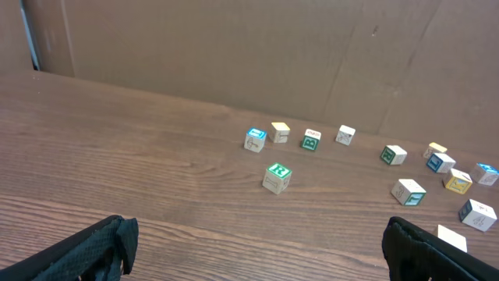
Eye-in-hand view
- Tap the blue-lettered cube at (x=255, y=135) on its side nearest the pale cube at (x=408, y=191). Does it scoot right or left as the camera sees it?
- Left.
- A graduated filter darkens the photo progressively toward its top edge. Which of the pale cube at (x=408, y=191) or the blue-lettered cube at (x=255, y=135) gets darkened more?
- The blue-lettered cube.
- If a strip of tape covers one side edge of the picture far enough to hide the pale cube at (x=408, y=191) but not the blue-lettered cube at (x=255, y=135), which edge is it on: right or left?
- Right.
